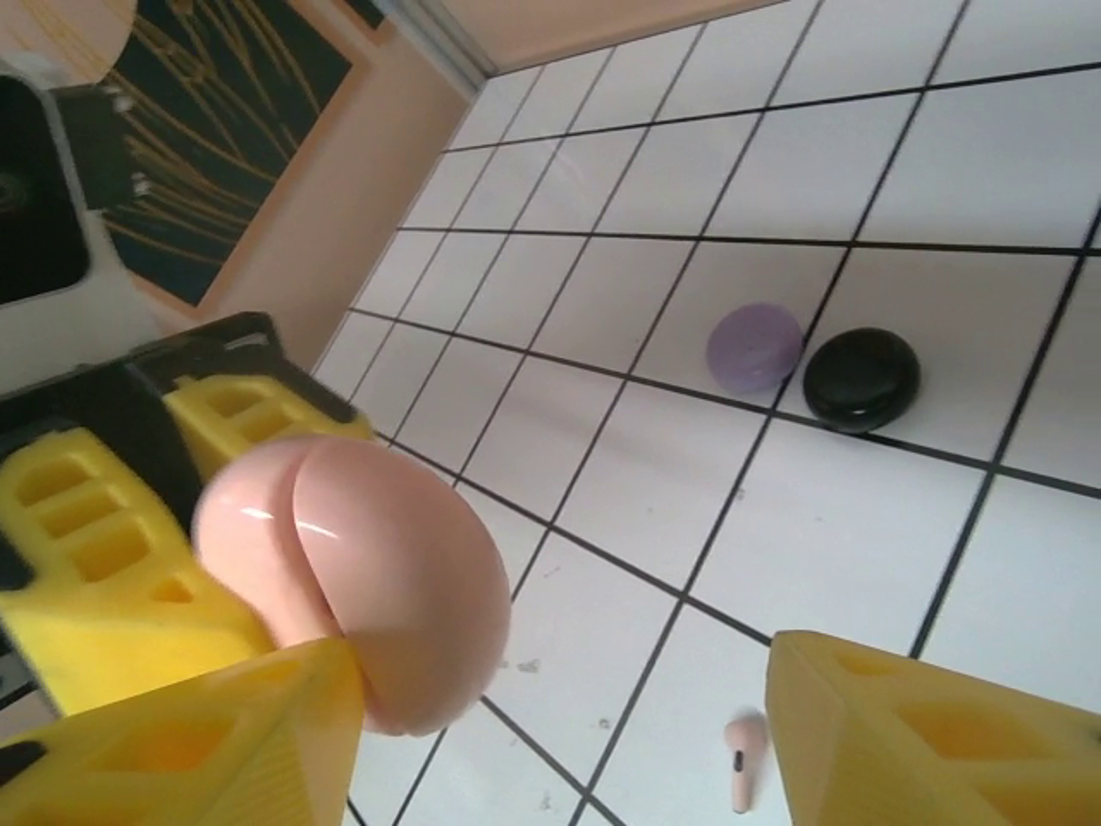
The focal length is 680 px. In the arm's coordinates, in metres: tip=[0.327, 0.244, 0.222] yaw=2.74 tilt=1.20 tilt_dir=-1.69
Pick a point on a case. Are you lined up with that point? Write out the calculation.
Case: pixel (370, 577)
Going straight down, the gripper lands at: (940, 818)
Offset right in the picture ≈ -0.011 m
Offset up in the picture ≈ 0.008 m
Picture right, in the arm's axes = (cos(yaw), sin(yaw)) = (cos(2.74), sin(2.74)) = (-0.920, 0.391)
Picture up, in the arm's axes = (-sin(yaw), cos(yaw)) = (-0.391, -0.920)
Move = offset right × picture right + offset up × picture up = -0.011 × (-0.920, 0.391) + 0.008 × (-0.391, -0.920) = (0.007, -0.012) m
Target = tip + move = (0.327, 0.244) + (0.007, -0.012) = (0.334, 0.232) m
Distance to move = √(0.007² + (-0.012)²) = 0.014 m
Lined up (within 0.02 m)? 0.014 < 0.02, so yes
